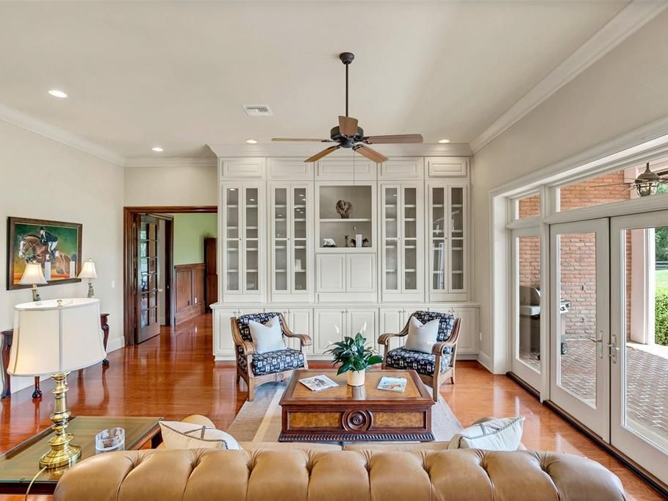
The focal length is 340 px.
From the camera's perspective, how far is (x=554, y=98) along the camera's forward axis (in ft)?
9.73

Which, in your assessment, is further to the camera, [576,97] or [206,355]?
[206,355]

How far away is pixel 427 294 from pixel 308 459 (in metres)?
4.08

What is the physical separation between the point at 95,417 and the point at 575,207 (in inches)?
154

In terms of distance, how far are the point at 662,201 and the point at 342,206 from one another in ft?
11.6

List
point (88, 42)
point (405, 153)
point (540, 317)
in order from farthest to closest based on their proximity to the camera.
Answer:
point (405, 153)
point (540, 317)
point (88, 42)

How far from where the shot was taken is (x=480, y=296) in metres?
4.77

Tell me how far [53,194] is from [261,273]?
9.08ft

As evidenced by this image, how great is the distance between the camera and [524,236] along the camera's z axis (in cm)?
392

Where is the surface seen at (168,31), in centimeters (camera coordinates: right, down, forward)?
(-114, -152, 242)

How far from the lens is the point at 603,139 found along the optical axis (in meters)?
2.40

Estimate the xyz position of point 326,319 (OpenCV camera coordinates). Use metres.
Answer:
(-0.10, 0.99, 4.89)

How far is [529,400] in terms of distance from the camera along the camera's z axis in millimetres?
3542

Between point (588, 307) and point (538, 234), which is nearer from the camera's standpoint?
point (588, 307)

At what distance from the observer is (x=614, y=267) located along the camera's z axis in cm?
257

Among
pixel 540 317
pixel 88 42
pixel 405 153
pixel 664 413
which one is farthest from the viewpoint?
pixel 405 153

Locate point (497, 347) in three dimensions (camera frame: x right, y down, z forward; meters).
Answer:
(2.11, 1.25, 4.34)

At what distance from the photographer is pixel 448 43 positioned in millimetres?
2492

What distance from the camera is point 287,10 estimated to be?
218cm

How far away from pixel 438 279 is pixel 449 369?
4.83ft

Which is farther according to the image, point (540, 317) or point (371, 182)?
point (371, 182)

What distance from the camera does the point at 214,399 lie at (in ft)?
12.2

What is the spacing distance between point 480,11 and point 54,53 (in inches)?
123
